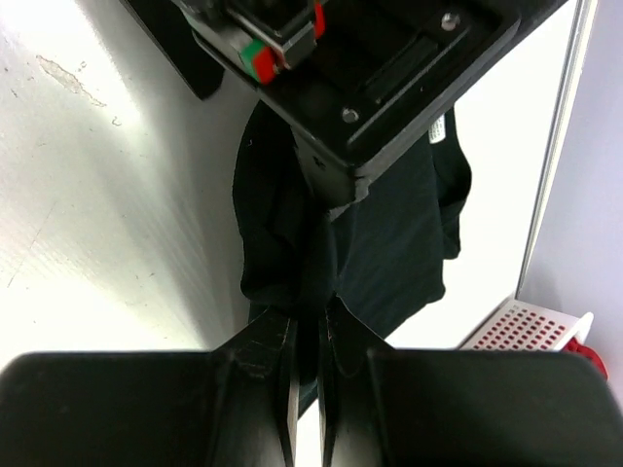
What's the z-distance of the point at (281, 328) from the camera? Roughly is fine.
10 centimeters.
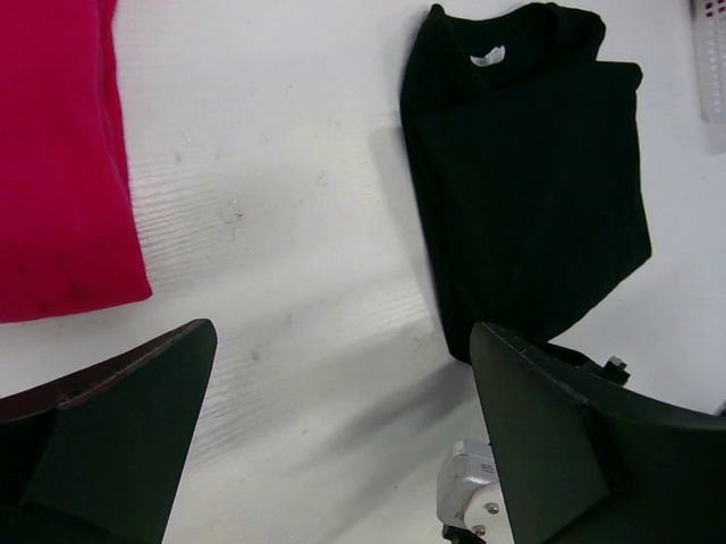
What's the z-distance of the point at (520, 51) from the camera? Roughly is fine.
37 centimeters.
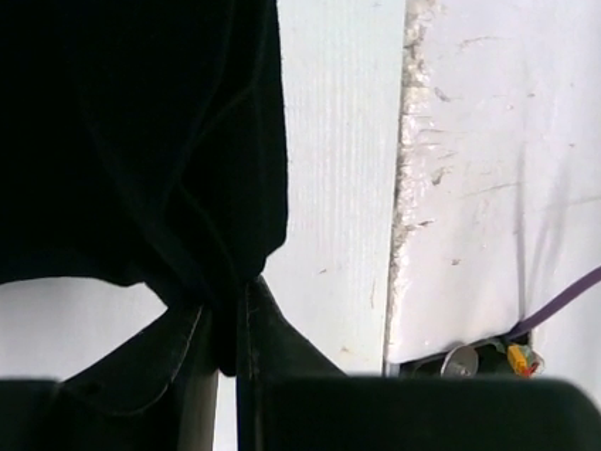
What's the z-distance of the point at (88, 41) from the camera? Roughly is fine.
17 centimeters.
